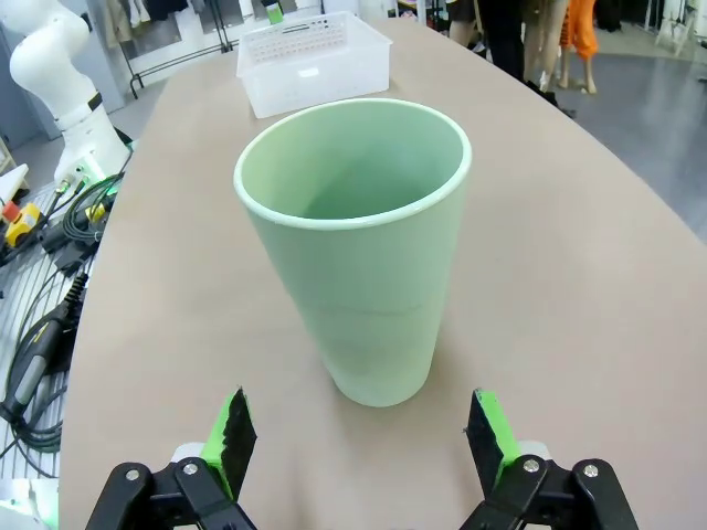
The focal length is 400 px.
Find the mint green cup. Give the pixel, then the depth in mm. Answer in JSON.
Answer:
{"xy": [354, 255], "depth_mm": 126}

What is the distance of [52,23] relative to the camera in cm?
48.6

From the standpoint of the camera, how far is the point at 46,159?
272.6 centimetres

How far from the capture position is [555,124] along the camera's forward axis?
43.4 centimetres

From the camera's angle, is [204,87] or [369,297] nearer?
[369,297]

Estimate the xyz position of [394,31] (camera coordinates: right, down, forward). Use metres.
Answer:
(0.086, -0.535, 0.749)

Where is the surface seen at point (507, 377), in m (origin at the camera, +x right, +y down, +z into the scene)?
(0.098, 0.063, 0.241)

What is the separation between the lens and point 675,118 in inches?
80.64

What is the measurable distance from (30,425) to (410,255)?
57.3cm

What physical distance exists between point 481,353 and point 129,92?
405.9cm

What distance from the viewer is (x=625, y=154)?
5.893 feet

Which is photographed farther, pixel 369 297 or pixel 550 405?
pixel 550 405

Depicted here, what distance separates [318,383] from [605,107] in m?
2.824

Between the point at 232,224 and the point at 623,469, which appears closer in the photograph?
the point at 623,469

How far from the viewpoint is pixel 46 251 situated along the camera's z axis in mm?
619

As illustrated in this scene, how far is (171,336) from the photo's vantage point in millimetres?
295

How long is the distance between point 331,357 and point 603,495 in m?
0.148

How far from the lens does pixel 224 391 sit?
10.19 inches
